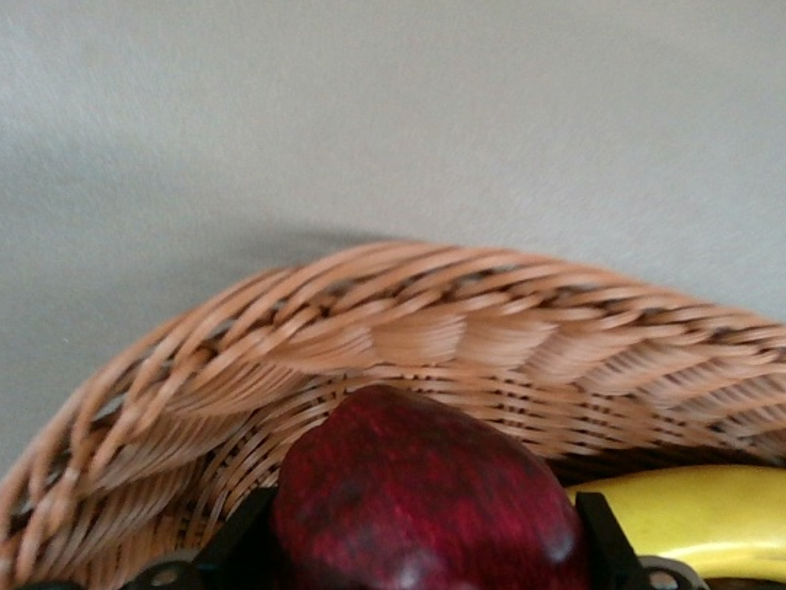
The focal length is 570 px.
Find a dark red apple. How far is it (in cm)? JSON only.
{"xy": [424, 535], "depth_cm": 11.3}
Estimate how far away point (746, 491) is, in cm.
19.5
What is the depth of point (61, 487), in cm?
12.3
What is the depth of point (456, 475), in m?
0.120
